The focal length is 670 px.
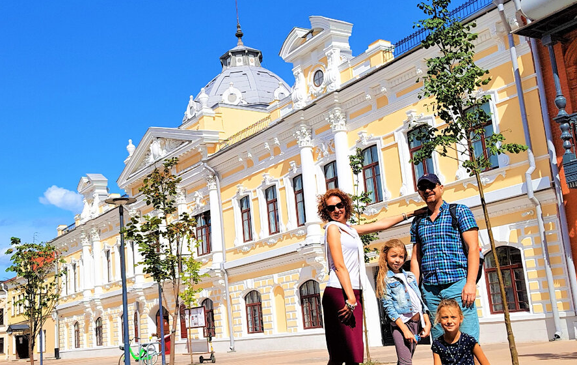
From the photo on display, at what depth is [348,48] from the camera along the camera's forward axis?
2490cm

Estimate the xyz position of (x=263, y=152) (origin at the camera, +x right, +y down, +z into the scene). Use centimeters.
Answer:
(-108, -127, 2866)

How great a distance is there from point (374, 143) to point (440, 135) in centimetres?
1471

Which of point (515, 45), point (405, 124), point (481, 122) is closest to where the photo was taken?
point (481, 122)

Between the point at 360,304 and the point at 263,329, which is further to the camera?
the point at 263,329

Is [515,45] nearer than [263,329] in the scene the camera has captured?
Yes

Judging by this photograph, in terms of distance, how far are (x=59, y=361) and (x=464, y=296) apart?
4272cm

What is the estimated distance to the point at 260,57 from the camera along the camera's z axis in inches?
2118

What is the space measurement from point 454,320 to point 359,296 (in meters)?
1.07

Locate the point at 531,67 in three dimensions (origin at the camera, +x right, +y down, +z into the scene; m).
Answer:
(6.41, -3.03, 17.62)

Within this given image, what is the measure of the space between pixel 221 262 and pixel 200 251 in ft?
8.14

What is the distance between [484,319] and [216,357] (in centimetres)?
1235

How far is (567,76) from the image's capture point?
16.5 meters

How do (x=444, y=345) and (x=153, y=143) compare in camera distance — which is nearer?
(x=444, y=345)

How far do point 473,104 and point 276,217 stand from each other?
19.8 m

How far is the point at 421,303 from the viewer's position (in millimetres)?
6100

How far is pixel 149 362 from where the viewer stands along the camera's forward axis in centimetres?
2200

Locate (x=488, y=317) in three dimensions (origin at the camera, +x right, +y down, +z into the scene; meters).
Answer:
(5.59, 3.76, 18.54)

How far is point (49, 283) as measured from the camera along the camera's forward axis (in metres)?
22.2

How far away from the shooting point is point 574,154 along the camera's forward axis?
15622 mm

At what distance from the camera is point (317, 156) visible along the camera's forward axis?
25652mm

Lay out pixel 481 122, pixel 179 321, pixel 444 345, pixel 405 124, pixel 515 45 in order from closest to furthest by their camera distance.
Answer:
1. pixel 444 345
2. pixel 481 122
3. pixel 515 45
4. pixel 405 124
5. pixel 179 321

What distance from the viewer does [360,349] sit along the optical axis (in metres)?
6.05
